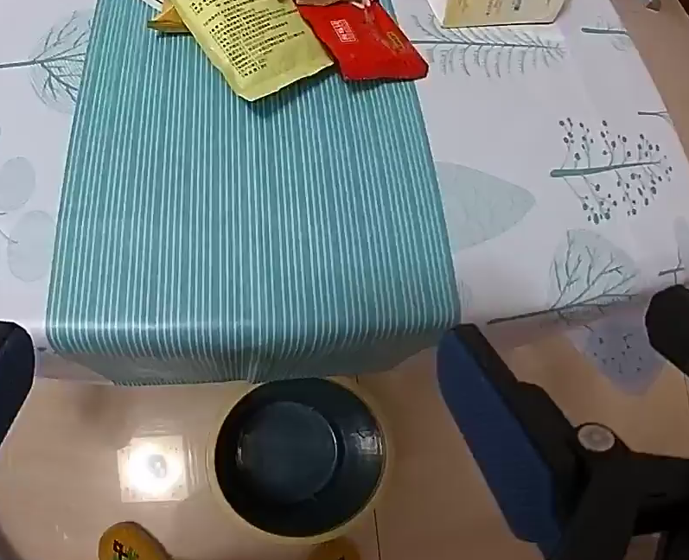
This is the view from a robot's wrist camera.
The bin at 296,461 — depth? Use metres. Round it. The bin at 296,461 sits about 0.88 metres away.
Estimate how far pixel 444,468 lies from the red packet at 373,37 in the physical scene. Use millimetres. Around 793 millimetres.
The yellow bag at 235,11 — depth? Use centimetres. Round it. 30 centimetres from the camera.
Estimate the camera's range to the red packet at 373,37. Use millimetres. It's about 322 millimetres away.
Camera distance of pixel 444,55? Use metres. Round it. Estimated at 0.36 metres.
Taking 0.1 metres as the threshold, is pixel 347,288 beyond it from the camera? yes
